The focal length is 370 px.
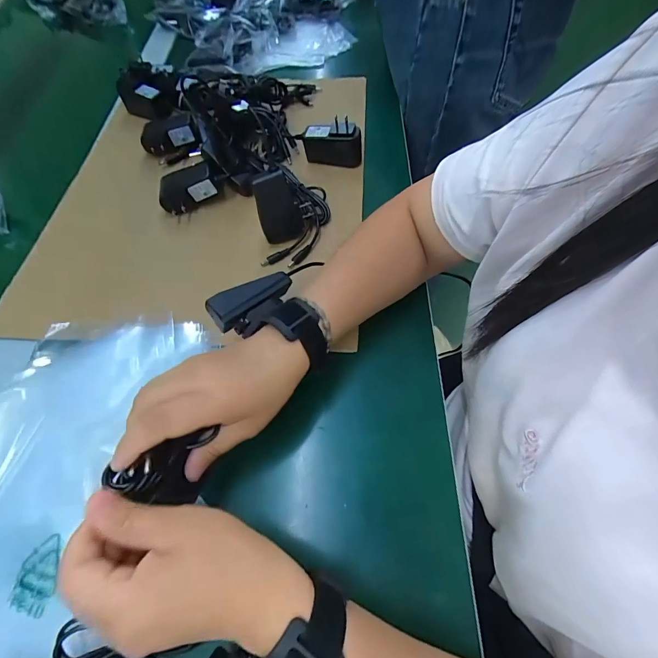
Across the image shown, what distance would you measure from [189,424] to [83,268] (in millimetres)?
482

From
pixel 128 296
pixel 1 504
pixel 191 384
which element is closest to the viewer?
pixel 191 384

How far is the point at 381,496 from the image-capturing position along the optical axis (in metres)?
0.366

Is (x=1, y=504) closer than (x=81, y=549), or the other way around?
(x=81, y=549)

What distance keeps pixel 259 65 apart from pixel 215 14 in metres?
0.206

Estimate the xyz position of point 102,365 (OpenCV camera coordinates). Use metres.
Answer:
(-0.218, 0.035, 0.352)

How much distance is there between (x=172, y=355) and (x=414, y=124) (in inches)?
18.03

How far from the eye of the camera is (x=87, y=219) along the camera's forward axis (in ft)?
1.695

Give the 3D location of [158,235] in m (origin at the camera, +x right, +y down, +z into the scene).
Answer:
(-0.256, -0.140, 0.550)

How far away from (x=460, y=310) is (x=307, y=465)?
1.066ft

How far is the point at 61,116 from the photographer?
123.7 centimetres

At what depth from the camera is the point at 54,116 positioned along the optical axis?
49.00 inches

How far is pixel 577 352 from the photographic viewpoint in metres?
0.198

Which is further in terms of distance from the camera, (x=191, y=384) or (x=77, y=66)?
(x=77, y=66)

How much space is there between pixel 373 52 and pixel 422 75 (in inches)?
11.43

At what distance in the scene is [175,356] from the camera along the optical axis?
35.8cm

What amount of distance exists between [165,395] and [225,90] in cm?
44.3

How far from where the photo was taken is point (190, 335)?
366 millimetres

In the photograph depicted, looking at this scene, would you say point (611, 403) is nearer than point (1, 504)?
Yes

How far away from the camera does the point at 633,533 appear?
156 millimetres

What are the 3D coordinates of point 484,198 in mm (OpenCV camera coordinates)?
(103, -86, 241)

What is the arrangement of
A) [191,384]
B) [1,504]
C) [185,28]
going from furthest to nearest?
1. [185,28]
2. [1,504]
3. [191,384]

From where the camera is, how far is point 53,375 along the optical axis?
0.348 metres
